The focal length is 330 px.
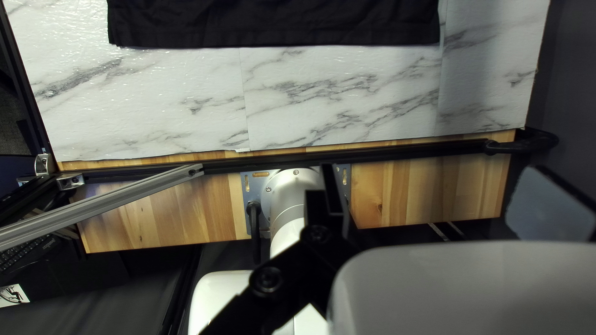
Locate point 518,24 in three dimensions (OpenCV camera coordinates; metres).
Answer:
(0.345, -0.217, 0.490)

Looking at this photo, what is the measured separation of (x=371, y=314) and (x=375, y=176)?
0.52m

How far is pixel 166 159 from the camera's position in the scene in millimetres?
531

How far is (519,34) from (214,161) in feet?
1.67

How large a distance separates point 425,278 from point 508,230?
2.145ft

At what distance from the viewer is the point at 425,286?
0.229 ft

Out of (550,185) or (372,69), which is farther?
(372,69)

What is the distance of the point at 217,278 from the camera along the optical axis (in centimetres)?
30.3

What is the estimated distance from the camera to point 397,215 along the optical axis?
1.957 feet

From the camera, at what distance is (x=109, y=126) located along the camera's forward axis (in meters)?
0.50

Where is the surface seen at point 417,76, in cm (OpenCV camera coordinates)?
(20.0, -14.5, 50.8)

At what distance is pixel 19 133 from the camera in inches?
20.81

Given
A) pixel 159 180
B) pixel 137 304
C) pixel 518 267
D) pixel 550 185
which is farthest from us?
pixel 137 304

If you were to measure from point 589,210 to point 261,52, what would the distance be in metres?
0.44

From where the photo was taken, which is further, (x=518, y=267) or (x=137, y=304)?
(x=137, y=304)

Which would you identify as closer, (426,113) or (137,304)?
(426,113)

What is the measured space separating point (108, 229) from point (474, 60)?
666 millimetres

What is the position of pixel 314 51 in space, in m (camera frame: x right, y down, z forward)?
(0.038, -0.176, 0.486)

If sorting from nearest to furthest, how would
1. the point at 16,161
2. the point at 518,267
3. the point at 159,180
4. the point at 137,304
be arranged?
the point at 518,267 → the point at 159,180 → the point at 16,161 → the point at 137,304

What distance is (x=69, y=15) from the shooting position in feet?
1.47

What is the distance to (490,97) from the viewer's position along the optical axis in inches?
20.75

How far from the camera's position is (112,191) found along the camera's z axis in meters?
0.43
